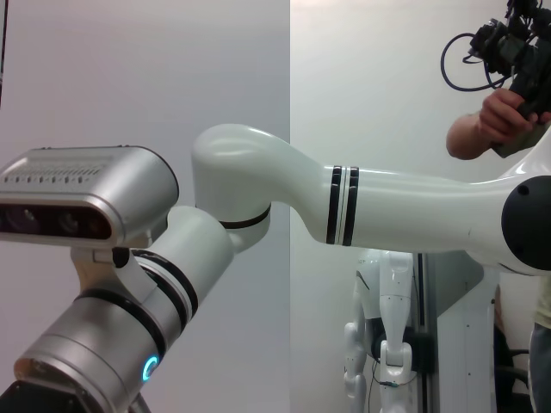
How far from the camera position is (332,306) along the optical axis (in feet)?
8.14

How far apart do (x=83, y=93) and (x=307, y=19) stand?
2.11 metres

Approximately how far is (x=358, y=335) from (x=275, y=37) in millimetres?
1718

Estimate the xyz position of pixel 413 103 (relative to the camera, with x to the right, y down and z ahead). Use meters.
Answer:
(0.715, -0.524, 2.616)

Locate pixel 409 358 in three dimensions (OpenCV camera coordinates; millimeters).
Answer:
(483, 517, 1823)

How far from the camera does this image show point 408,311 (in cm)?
187.0

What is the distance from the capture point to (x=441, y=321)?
1.99 m

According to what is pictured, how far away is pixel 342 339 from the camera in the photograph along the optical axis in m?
2.47

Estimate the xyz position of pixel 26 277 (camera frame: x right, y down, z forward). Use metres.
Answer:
(-0.319, 0.090, 0.695)

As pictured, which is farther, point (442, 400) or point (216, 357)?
point (442, 400)

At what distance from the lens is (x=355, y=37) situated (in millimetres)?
2648

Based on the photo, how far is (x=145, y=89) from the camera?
74.5 centimetres

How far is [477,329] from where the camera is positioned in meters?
2.00

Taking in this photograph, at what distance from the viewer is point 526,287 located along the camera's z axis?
2.67m

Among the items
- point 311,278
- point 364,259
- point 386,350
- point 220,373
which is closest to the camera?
point 220,373

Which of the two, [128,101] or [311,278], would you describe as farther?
[311,278]

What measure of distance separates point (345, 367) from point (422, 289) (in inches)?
22.20

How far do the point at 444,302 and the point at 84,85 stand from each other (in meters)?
1.61

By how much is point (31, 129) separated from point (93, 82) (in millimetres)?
107

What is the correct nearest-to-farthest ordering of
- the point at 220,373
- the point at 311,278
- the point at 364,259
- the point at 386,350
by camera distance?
the point at 220,373 < the point at 386,350 < the point at 364,259 < the point at 311,278

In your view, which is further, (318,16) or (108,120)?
(318,16)

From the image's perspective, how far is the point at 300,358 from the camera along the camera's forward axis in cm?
245.7

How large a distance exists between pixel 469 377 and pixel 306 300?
0.79m
